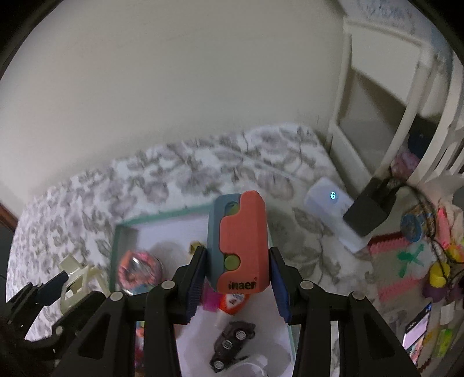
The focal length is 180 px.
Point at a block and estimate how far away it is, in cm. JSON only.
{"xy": [239, 244], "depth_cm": 10.9}
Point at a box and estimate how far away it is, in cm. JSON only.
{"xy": [116, 244], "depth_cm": 22.7}
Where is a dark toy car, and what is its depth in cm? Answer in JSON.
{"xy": [232, 345], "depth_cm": 13.9}
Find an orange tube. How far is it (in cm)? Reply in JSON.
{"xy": [233, 303], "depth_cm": 17.4}
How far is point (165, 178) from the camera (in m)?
0.314
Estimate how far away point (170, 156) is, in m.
0.346
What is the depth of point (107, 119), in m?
0.305
